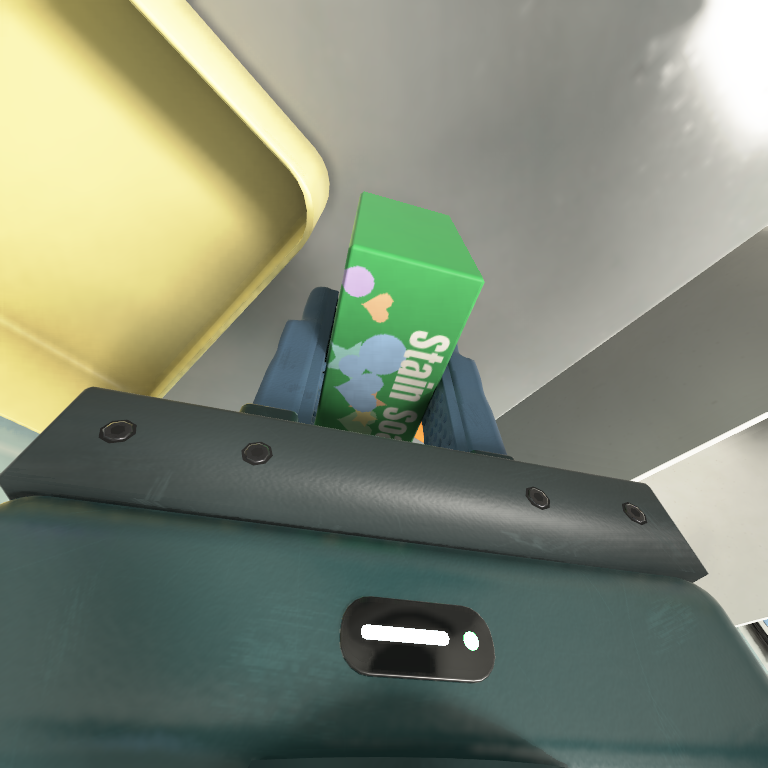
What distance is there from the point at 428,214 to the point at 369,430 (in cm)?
7.9

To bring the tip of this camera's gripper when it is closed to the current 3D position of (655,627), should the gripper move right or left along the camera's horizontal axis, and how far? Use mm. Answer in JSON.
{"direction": "right", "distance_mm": 41}

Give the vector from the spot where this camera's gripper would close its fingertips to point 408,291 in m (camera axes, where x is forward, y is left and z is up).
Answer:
(-0.058, -0.009, -0.002)

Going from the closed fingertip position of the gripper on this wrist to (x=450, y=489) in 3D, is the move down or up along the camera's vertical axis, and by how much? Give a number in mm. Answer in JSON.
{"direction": "down", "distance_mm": 44}

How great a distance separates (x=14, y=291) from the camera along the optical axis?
260mm

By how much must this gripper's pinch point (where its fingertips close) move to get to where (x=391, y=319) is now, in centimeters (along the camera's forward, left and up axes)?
(-5.3, -0.4, -0.8)

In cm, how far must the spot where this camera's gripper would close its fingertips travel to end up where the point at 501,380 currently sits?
19.6

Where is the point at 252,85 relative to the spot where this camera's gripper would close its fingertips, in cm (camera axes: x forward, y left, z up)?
(2.5, 6.1, 11.9)

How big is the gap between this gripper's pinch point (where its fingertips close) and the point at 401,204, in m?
0.045

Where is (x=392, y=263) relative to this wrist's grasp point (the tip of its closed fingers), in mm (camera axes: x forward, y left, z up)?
(-63, -4, 4)

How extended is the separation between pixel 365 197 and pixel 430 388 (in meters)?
0.069

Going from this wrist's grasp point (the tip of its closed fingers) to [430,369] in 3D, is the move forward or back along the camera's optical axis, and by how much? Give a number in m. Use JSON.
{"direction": "back", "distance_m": 0.043}

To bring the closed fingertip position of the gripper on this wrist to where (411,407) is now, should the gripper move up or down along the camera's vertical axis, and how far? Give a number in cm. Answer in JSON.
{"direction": "down", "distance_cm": 3.3}

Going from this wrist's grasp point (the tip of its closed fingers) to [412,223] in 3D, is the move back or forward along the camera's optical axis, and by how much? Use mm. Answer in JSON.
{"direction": "back", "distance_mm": 37}

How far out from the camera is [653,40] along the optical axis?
0.596ft

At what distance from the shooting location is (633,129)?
20.5 centimetres

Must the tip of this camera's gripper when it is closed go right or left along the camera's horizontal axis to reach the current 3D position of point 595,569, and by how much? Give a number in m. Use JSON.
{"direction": "right", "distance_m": 0.037}

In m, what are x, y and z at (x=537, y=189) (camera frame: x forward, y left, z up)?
(0.223, -0.094, 0.119)

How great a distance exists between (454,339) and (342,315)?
0.104 ft

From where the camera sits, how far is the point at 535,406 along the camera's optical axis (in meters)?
0.560
